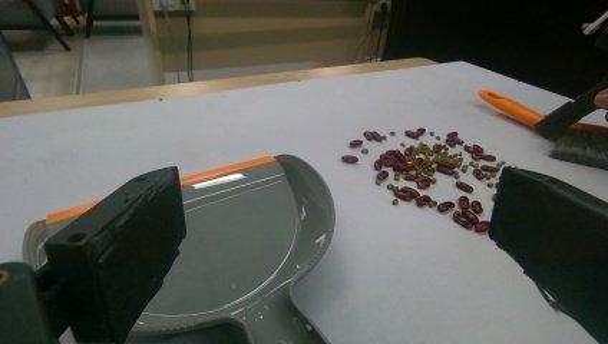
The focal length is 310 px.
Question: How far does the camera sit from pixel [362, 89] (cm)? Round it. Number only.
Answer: 47

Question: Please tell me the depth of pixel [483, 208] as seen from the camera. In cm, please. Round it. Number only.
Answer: 26

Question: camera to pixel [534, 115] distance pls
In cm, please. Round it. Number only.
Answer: 39

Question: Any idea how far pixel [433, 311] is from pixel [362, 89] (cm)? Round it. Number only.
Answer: 35

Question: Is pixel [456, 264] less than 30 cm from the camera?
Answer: yes

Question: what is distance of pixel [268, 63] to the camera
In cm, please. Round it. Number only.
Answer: 161

